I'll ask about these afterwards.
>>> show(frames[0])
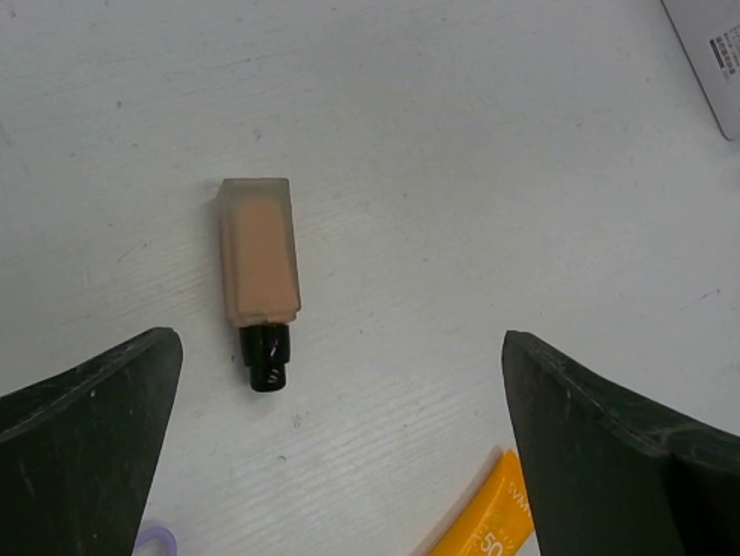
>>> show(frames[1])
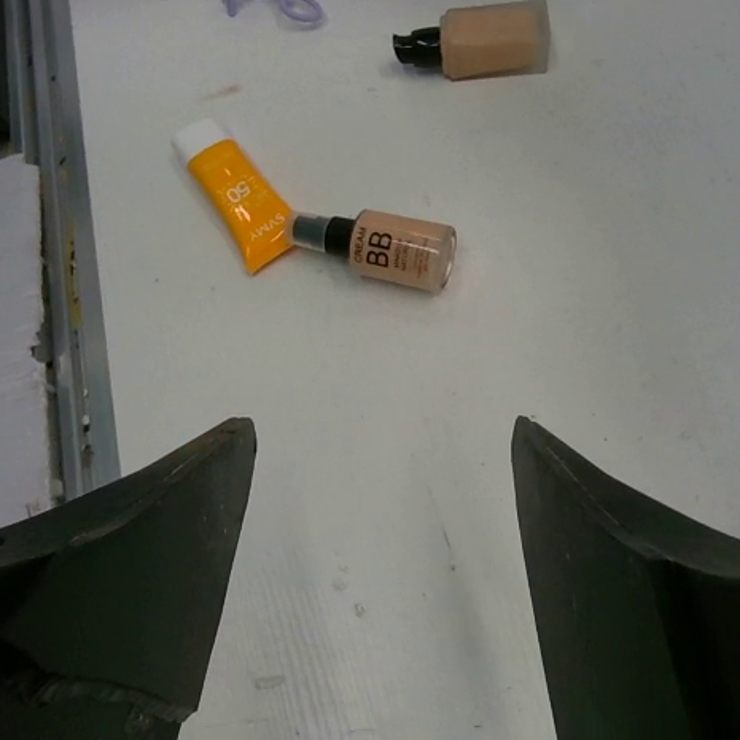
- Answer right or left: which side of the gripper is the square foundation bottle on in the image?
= right
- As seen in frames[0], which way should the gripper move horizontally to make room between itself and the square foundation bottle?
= right
